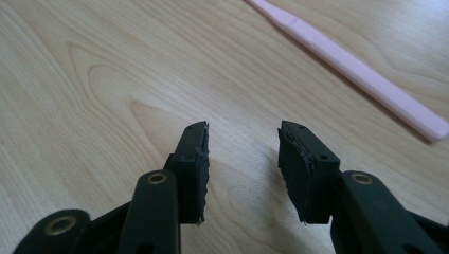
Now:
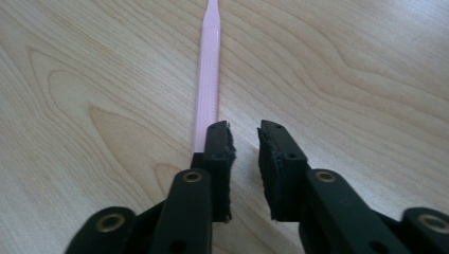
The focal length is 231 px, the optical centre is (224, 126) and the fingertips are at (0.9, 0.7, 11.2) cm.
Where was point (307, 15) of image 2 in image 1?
[347, 19]
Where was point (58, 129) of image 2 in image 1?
[99, 123]
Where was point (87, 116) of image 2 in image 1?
[129, 111]
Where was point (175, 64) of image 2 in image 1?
[218, 61]
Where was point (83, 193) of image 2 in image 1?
[125, 188]
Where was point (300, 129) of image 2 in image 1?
[350, 129]
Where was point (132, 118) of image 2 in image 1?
[176, 113]
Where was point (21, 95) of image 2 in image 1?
[61, 88]
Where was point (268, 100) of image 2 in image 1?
[315, 99]
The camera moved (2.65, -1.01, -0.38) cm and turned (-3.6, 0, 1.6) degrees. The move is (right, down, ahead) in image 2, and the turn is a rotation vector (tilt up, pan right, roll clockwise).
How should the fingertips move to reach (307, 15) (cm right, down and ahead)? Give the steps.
In image 1: (347, 19)
Lens distortion: small
Without the rotation = (347, 19) rotated by (3.6, 0, -1.6) degrees = (348, -3)
Disparity in x = 348 - 307 = 41 px
Pixels from centre = 348 - 224 = 124 px
Depth = (focal length * move right - pixels from centre * move ahead) / disparity = (231 * 2.65 - 124 * (-0.38)) / 41 = (612.15 - (-47.12)) / 41 = 659.27 / 41 = 16.1 cm
Right of the camera = (x - centre x) * depth / focal length = (307 - 224) * 16.1 / 231 = 5.8 cm
Down from the camera = (y - centre y) * depth / focal length = (15 - 126) * 16.1 / 231 = -7.7 cm
Offset = (right, down, depth) - fingertips = (5.8, -7.7, 16.1) - (0.9, 0.7, 11.2) = (4.9, -8.4, 4.9) cm
Between the fingers? no
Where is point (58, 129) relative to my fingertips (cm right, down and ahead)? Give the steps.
In image 1: (99, 123)
Lens distortion: small
Without the rotation = (99, 123) rotated by (3.6, 0, -1.6) degrees = (98, 112)
Disparity in x = 98 - 58 = 40 px
Pixels from centre = 98 - 224 = -126 px
Depth = (focal length * move right - pixels from centre * move ahead) / disparity = (231 * 2.65 - (-126) * (-0.38)) / 40 = (612.15 - 47.88) / 40 = 564.27 / 40 = 14.1 cm
Right of the camera = (x - centre x) * depth / focal length = (58 - 224) * 14.1 / 231 = -10.1 cm
Down from the camera = (y - centre y) * depth / focal length = (129 - 126) * 14.1 / 231 = 0.2 cm
Offset = (right, down, depth) - fingertips = (-10.1, 0.2, 14.1) - (0.9, 0.7, 11.2) = (-11.0, -0.5, 2.9) cm
Between the fingers? no
